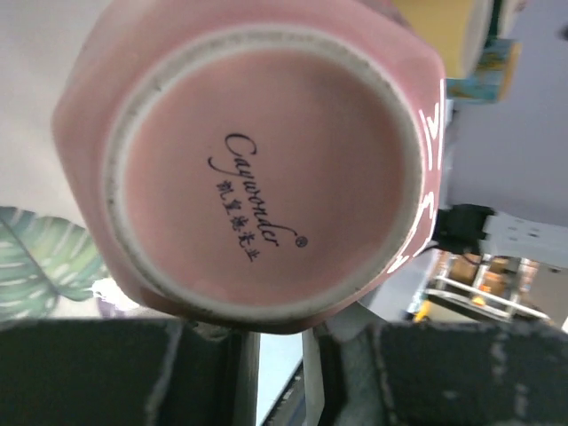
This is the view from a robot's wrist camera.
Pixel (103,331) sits 0.034 metres from the camera.
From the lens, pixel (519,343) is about 0.034 metres away.
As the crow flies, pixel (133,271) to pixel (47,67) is 0.121 metres.
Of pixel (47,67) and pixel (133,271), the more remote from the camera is pixel (47,67).
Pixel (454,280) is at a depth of 3.752 metres.
